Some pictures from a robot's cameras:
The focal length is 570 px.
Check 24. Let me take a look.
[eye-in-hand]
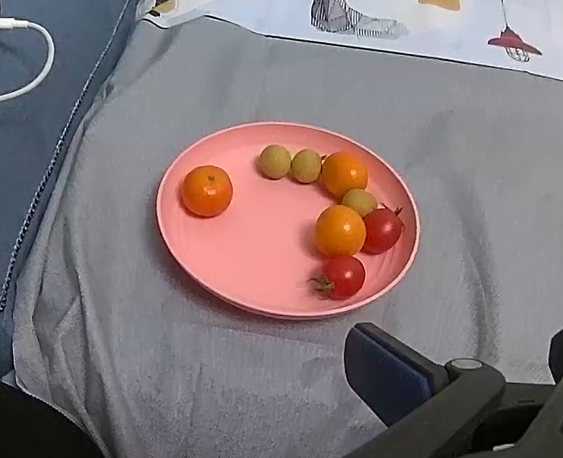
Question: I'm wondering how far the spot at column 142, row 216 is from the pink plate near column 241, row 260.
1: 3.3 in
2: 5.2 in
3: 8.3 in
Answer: 1: 3.3 in

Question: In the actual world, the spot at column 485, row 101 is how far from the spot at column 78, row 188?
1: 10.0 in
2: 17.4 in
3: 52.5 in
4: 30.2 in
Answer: 2: 17.4 in

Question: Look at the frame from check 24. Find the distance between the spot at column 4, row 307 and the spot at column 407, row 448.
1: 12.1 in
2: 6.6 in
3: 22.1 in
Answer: 1: 12.1 in

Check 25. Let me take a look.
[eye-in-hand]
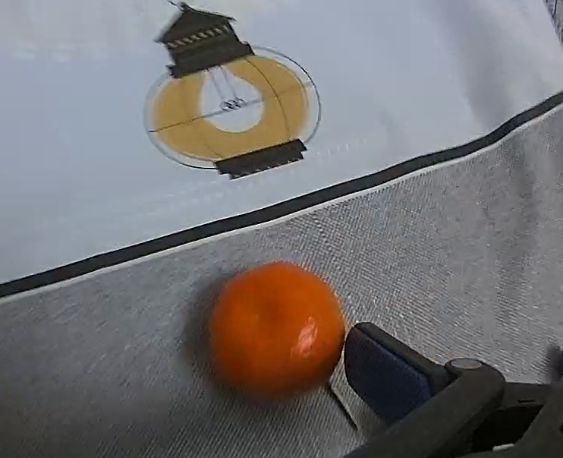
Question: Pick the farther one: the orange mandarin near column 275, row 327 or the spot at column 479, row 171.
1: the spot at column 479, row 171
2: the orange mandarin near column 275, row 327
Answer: 1: the spot at column 479, row 171

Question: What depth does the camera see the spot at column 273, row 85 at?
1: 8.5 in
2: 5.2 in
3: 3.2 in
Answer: 1: 8.5 in

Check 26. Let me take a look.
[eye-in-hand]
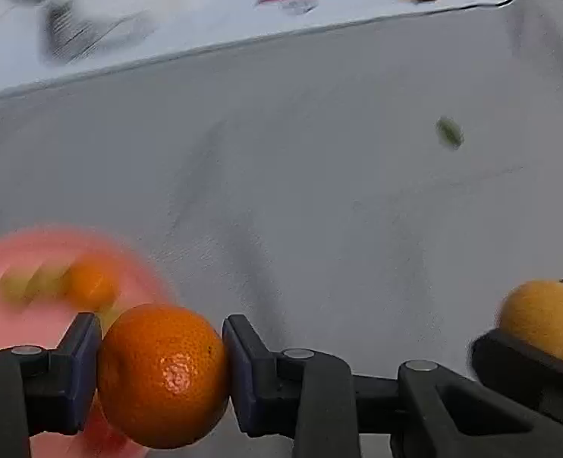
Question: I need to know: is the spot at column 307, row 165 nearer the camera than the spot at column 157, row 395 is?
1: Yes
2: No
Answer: 2: No

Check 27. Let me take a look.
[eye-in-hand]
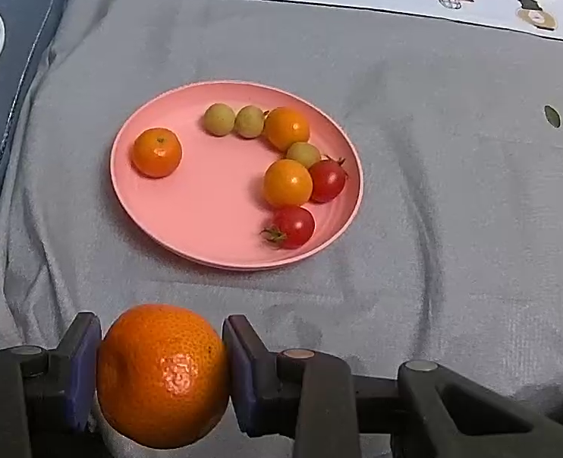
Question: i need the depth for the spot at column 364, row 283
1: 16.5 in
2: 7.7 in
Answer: 1: 16.5 in

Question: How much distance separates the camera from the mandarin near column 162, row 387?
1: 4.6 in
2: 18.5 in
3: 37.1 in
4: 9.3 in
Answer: 1: 4.6 in

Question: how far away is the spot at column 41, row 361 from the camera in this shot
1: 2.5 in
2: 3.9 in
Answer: 2: 3.9 in

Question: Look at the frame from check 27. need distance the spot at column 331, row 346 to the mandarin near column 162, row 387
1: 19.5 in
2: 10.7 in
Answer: 2: 10.7 in

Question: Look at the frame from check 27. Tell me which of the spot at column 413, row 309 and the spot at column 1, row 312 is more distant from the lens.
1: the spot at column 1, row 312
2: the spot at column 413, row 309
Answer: 2: the spot at column 413, row 309

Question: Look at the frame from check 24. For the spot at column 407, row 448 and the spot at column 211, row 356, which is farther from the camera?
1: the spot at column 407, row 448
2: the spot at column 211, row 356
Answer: 2: the spot at column 211, row 356

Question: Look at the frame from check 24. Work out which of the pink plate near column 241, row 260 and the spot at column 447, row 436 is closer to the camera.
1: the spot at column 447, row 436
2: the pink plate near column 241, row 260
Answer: 1: the spot at column 447, row 436

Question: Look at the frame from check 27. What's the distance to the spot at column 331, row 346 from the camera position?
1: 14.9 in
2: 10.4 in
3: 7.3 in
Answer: 1: 14.9 in

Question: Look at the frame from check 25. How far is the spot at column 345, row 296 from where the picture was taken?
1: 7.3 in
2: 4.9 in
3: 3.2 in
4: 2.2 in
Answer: 1: 7.3 in

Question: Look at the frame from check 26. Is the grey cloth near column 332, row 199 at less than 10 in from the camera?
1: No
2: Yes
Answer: 1: No

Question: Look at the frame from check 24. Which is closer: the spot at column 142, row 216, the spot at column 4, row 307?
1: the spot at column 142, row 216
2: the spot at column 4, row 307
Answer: 2: the spot at column 4, row 307

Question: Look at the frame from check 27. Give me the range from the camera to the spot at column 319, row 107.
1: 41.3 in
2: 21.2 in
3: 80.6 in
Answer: 2: 21.2 in

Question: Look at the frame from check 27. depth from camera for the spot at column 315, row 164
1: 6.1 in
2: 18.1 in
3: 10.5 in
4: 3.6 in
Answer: 2: 18.1 in

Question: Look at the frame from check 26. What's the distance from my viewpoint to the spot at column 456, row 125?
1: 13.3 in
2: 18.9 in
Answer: 2: 18.9 in

